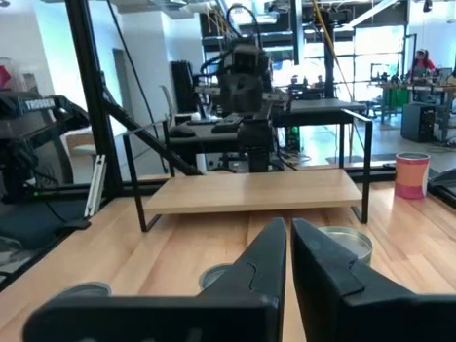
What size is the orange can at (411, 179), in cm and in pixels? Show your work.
True span ≈ 9.6 cm
Edges: (411, 198), (412, 153)
Span in the image = √((412 − 411)² + (198 − 153)²) = 45 px
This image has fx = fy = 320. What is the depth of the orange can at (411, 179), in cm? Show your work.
Depth = focal length × true span / span in the image = 320 × 9.6 / 45 = 68.3 cm
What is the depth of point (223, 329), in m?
0.04
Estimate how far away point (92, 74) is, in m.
0.68
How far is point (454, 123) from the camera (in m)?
4.70
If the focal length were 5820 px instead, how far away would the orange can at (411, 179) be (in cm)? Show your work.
Depth = focal length × true span / span in the image = 5820 × 9.6 / 45 = 1241.6 cm
